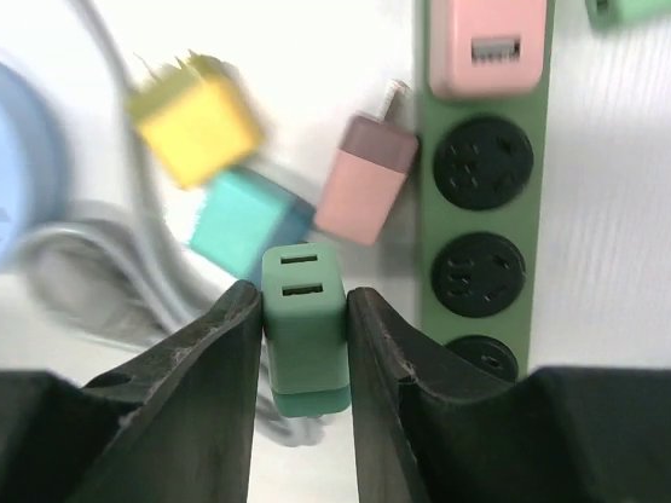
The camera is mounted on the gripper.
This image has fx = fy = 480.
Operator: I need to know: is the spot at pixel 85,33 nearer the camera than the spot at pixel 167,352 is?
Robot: No
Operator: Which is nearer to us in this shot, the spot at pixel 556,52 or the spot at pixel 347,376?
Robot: It looks like the spot at pixel 347,376 is nearer.
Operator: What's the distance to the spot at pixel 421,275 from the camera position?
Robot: Roughly 7.7 inches.
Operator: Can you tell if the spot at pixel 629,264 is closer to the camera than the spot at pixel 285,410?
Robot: No
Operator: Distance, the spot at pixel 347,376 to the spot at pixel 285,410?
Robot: 0.9 inches or so.
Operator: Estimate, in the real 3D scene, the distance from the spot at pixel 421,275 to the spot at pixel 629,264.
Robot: It's about 3.9 inches.
